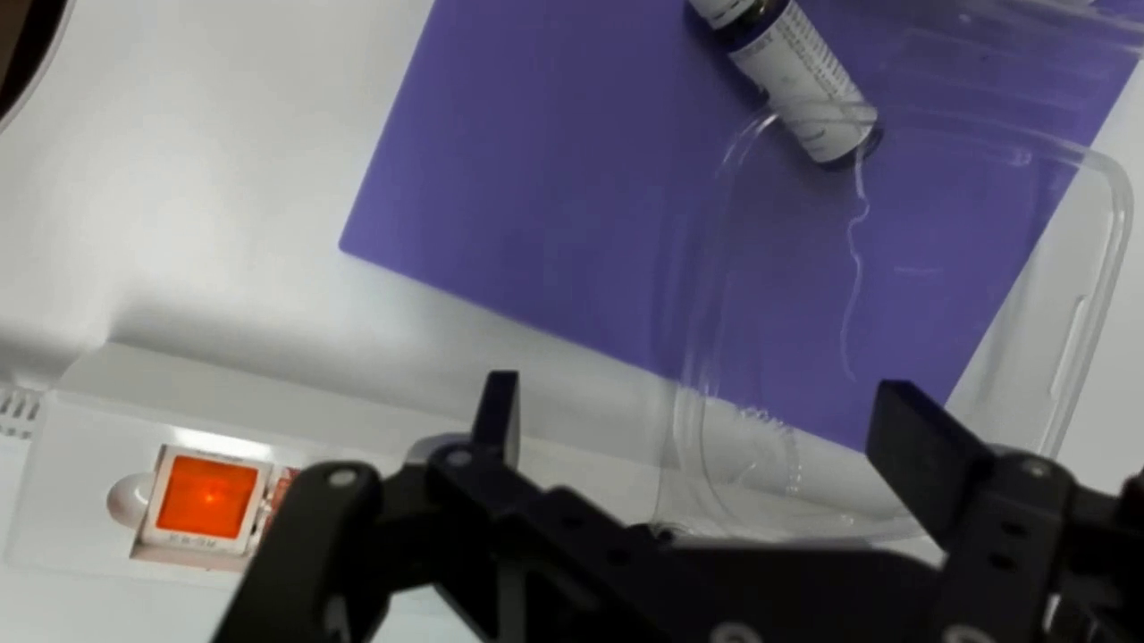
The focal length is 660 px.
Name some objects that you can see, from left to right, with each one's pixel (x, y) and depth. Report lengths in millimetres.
white power strip: [20, 407], 168 mm
white power strip: [105, 430], 158 mm
purple sheet: [550, 166], 211 mm
small glass bottle: [773, 43], 195 mm
clear plastic container: [975, 263], 277 mm

